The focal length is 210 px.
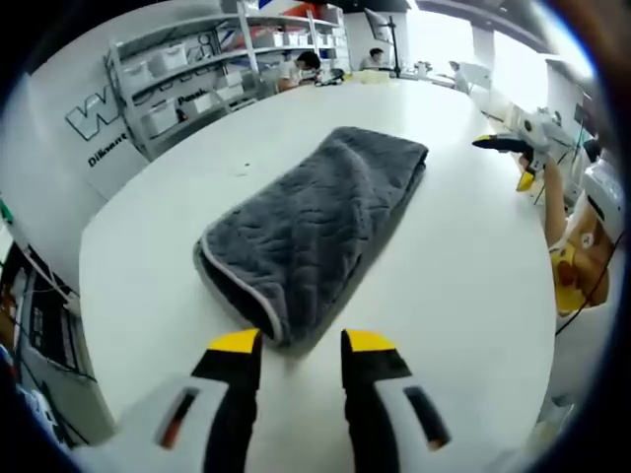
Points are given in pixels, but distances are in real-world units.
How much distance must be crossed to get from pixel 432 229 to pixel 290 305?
194 millimetres

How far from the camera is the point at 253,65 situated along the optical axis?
193.6 cm

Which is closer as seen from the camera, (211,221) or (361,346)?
(361,346)

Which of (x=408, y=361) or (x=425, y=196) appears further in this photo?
(x=425, y=196)

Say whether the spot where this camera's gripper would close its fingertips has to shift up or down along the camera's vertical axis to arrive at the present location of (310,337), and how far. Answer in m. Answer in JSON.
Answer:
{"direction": "down", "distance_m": 0.037}

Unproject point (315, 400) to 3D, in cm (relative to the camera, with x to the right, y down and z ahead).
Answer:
(0.3, 13.0, 13.0)

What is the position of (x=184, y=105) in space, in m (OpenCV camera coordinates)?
(-1.345, -1.394, 1.548)

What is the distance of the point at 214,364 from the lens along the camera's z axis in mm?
71

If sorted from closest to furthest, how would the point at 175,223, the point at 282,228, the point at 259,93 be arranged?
the point at 282,228
the point at 175,223
the point at 259,93

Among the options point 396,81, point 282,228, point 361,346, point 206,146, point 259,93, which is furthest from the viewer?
point 259,93

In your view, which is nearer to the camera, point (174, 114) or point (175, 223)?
point (175, 223)

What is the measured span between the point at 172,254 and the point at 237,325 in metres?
0.17

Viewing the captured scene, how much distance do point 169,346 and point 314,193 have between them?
24.5cm

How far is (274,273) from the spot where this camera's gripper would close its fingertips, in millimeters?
56

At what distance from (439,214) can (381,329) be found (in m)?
0.18

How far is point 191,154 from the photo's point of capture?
0.55m

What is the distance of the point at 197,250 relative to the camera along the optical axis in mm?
190

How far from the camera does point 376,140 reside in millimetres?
310

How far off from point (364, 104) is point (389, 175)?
60.0 centimetres

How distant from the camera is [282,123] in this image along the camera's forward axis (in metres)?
0.58

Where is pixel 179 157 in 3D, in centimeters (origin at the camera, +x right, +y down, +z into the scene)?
(-45.4, -27.8, 56.8)

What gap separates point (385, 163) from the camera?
0.875ft

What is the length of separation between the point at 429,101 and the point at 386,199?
97.0 centimetres

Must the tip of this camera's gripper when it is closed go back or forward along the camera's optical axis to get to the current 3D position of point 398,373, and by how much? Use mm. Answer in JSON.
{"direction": "back", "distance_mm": 58}

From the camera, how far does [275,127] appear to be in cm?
55.7

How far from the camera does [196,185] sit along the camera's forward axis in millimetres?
387

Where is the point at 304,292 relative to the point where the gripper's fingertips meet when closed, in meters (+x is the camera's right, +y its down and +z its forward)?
(-0.004, -0.008, 0.035)
